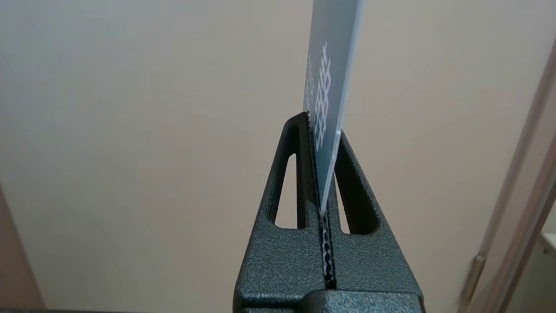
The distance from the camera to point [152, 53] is 50.0 cm.
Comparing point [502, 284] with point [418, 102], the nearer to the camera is point [418, 102].
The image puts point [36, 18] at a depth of 48.7 cm.
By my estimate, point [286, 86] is 50.7 cm from the camera.
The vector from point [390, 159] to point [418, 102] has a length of 10.0 cm.
